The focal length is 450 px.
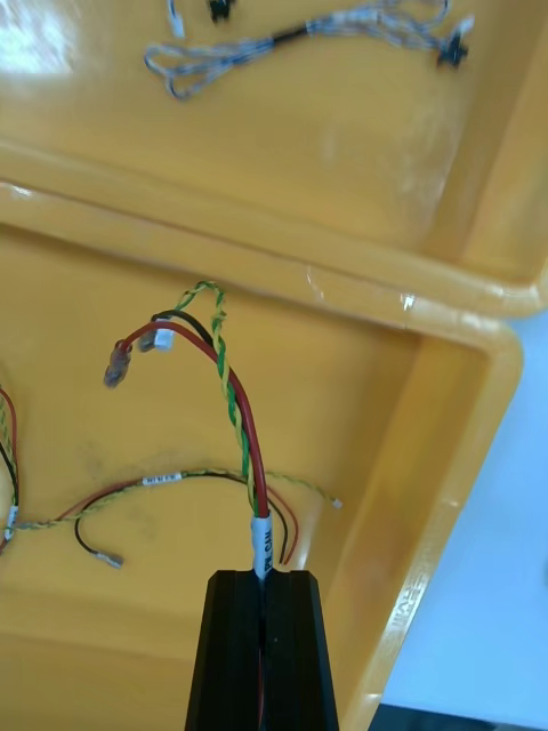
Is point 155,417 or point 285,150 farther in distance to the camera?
point 155,417

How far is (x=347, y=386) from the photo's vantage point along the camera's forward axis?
0.27 metres

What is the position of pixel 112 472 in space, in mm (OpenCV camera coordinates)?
(-91, 64, 271)

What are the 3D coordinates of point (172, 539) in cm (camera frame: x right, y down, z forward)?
(-5.8, 11.1, 28.7)

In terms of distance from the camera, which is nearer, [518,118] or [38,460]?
[518,118]

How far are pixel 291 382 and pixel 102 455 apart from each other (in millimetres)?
120

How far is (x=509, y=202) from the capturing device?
22.3cm

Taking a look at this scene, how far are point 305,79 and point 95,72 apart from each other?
0.10m

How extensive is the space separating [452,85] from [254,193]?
4.50 inches

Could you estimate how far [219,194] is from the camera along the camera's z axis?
23.3 centimetres

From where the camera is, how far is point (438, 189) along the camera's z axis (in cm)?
24.0

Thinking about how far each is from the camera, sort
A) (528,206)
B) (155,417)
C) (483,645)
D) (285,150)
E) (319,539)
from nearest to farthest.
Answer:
1. (528,206)
2. (285,150)
3. (155,417)
4. (319,539)
5. (483,645)

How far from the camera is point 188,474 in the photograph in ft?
0.90

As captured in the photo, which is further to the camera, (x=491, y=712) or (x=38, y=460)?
(x=491, y=712)

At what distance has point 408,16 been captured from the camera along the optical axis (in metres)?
0.21

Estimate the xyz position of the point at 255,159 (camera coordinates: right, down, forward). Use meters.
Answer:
(-0.005, -0.105, 0.229)

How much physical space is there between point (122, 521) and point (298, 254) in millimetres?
201

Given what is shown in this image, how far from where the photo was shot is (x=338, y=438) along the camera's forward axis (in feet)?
0.91

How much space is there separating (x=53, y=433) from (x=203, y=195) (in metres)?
0.17

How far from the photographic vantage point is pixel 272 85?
0.22 meters

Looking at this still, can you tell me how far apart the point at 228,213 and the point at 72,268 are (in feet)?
0.35

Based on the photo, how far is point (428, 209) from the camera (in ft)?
0.80

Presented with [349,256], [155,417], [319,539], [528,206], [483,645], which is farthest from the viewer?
[483,645]
